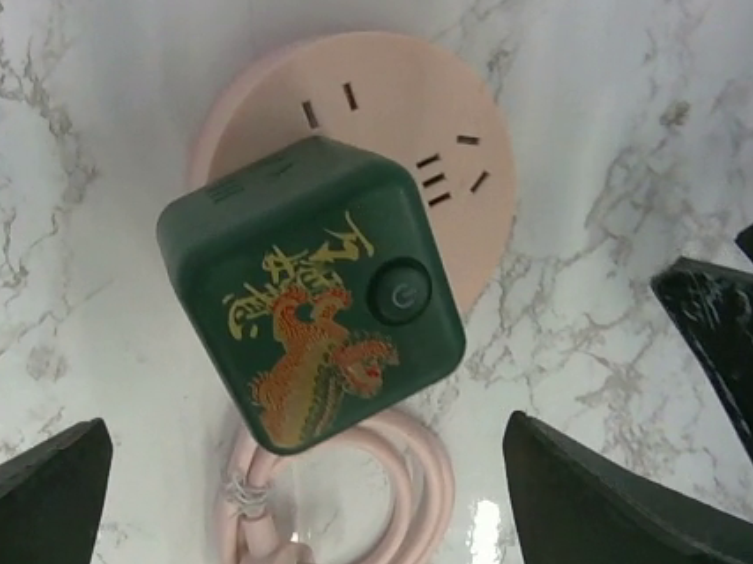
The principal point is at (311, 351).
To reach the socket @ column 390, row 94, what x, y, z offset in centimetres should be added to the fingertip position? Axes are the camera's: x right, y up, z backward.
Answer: (2.4, 9.2, -4.7)
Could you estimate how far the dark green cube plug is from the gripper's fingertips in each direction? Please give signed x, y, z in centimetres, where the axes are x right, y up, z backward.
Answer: (0.0, 3.7, 0.5)
